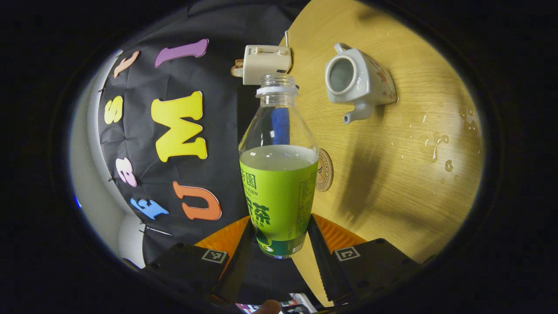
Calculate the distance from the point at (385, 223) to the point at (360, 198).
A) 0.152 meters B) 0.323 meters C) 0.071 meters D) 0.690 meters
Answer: C)
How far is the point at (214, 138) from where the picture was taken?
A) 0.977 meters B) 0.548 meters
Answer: B)
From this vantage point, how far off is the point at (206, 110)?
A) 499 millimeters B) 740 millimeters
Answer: A)
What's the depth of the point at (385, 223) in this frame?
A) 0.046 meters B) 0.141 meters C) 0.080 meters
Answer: B)
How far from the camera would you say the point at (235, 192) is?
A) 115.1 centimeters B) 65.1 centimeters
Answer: B)
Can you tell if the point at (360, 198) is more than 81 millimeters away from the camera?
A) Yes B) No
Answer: A)
